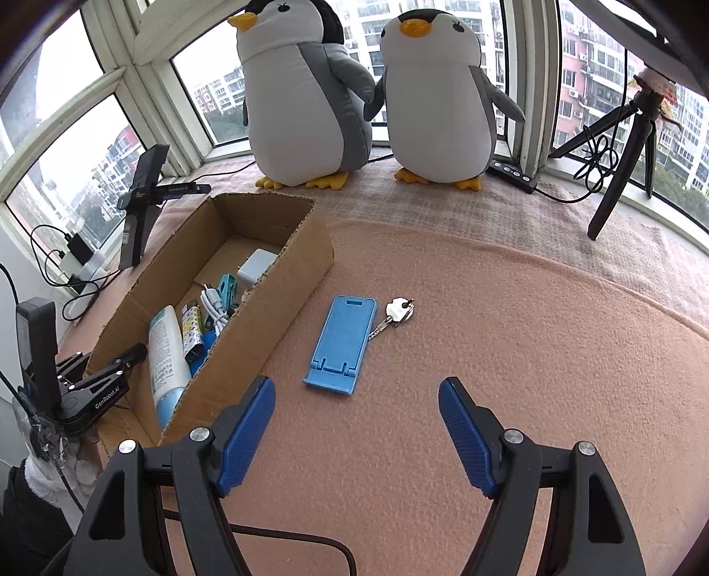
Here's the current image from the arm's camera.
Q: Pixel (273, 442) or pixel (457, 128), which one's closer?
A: Pixel (273, 442).
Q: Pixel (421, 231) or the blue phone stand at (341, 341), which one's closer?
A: The blue phone stand at (341, 341).
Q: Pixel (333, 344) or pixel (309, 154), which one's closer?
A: Pixel (333, 344).
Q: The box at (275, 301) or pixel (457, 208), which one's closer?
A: The box at (275, 301).
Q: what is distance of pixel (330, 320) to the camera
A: 21.2 cm.
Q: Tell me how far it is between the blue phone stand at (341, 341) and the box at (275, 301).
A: 5.6 cm.
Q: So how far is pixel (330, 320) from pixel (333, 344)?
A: 2.1 cm.
